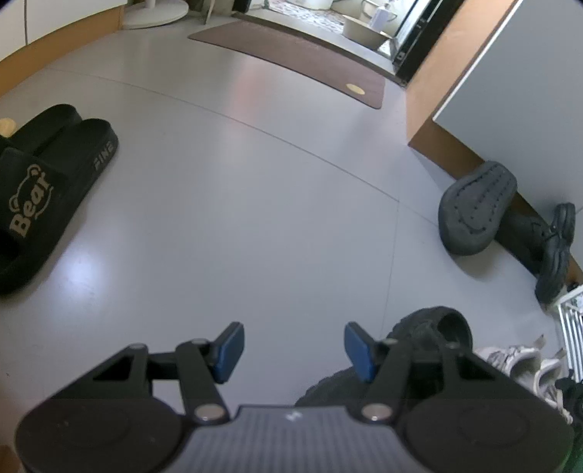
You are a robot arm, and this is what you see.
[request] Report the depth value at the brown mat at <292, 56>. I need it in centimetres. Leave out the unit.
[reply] 70.3
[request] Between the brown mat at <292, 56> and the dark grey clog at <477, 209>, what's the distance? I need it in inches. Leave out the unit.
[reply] 25.1
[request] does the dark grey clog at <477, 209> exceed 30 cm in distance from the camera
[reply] yes
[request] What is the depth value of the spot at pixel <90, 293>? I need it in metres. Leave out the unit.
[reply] 0.224
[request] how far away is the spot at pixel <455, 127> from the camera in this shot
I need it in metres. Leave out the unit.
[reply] 0.503
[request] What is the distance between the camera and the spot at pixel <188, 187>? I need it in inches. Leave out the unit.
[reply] 13.1
